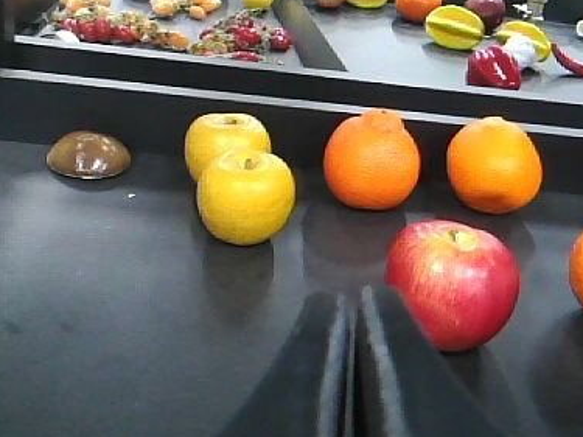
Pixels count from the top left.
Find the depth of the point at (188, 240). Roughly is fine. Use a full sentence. The camera is separated from the point at (188, 240) by 0.66 meters.
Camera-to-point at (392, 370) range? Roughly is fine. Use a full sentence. Seen from the camera, the point at (392, 370) lies at a depth of 0.09 meters.
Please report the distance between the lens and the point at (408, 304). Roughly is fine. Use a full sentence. The z-distance from the camera to the point at (408, 304) is 0.53 meters.
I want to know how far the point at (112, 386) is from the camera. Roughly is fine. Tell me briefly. The point at (112, 386) is at a depth of 0.50 meters.
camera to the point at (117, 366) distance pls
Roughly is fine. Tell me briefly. The point at (117, 366) sits 0.51 meters from the camera.
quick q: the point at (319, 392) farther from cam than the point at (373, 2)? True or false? False.
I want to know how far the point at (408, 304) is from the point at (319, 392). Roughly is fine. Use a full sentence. A straight line from the point at (408, 304) to the point at (319, 392) would be 0.45 meters long.
